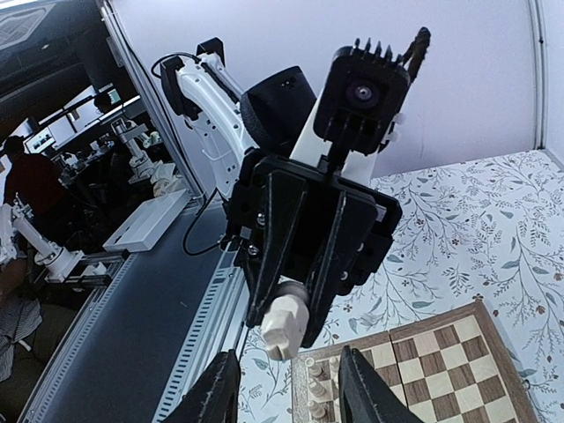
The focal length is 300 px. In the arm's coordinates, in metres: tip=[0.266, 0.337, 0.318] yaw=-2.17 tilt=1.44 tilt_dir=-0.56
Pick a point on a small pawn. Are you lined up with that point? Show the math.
Small pawn: pixel (318, 411)
Where the gripper would land if lowered straight down: (287, 363)
Offset right in the image ≈ -0.052 m, ignoring height (the point only appears right of the landing spot because of the viewpoint)
Offset up in the image ≈ 0.074 m, ignoring height (the point only appears below the landing spot because of the viewpoint)
Image right, in the arm's axes = (cos(yaw), sin(yaw)) = (cos(-2.17), sin(-2.17)) = (-0.564, -0.826)
Image up, in the arm's axes = (-sin(yaw), cos(yaw)) = (0.826, -0.564)
Move = offset right × image right + offset up × image up = -0.052 × (-0.564, -0.826) + 0.074 × (0.826, -0.564) = (0.090, 0.001) m
Goal = tip + move = (0.266, 0.337) + (0.090, 0.001) = (0.356, 0.338) m
Distance to move = √(0.090² + 0.001²) = 0.090 m
Lined up (within 0.02 m)? 0.090 ≥ 0.02, so no
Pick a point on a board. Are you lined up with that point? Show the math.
Board: pixel (445, 363)
Where the gripper would land if lowered straight down: (287, 363)
Offset right in the image ≈ 0.115 m
Offset up in the image ≈ 0.097 m
Image right, in the arm's axes = (cos(yaw), sin(yaw)) = (cos(-2.17), sin(-2.17)) = (-0.564, -0.826)
Image up, in the arm's axes = (-sin(yaw), cos(yaw)) = (0.826, -0.564)
Move = offset right × image right + offset up × image up = 0.115 × (-0.564, -0.826) + 0.097 × (0.826, -0.564) = (0.015, -0.150) m
Goal = tip + move = (0.266, 0.337) + (0.015, -0.150) = (0.281, 0.187) m
Distance to move = √(0.015² + (-0.150)²) = 0.151 m
Lined up (within 0.02 m)? 0.151 ≥ 0.02, so no
